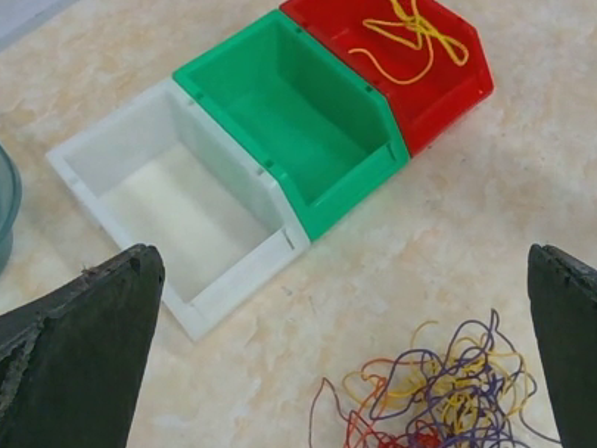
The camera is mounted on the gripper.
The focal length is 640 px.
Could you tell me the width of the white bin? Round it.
Approximately 12 centimeters

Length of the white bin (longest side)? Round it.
Approximately 18 centimeters

